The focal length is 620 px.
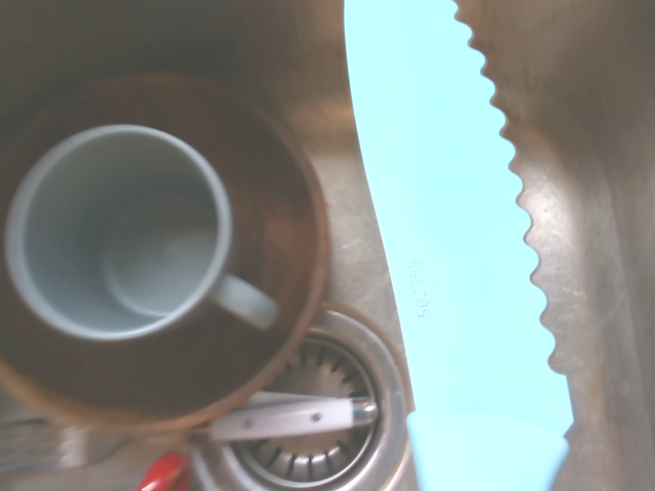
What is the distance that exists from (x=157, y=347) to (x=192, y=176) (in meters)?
0.092

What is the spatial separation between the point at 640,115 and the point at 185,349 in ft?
0.808

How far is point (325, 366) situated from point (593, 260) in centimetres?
15.2

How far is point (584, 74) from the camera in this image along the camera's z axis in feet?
1.023

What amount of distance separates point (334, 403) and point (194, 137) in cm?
16.0

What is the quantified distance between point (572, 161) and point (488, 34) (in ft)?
0.270

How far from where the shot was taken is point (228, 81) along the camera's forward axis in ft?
1.130

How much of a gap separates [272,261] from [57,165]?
0.115 metres

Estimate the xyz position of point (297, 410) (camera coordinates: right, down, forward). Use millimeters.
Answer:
(-16, 88, 320)

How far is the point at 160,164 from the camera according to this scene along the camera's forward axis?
11.51 inches

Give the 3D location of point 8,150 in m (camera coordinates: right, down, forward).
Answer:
(-0.160, -0.045, 0.314)

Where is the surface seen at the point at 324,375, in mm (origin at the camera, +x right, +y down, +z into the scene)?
(-2, 74, 336)

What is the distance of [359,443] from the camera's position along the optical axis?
12.88 inches

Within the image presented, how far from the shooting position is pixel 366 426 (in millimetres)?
328

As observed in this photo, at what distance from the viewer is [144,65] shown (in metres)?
0.329

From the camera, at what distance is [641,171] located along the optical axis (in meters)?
0.293

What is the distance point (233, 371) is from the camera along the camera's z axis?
0.306 m

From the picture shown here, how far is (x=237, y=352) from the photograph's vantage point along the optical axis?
0.316m
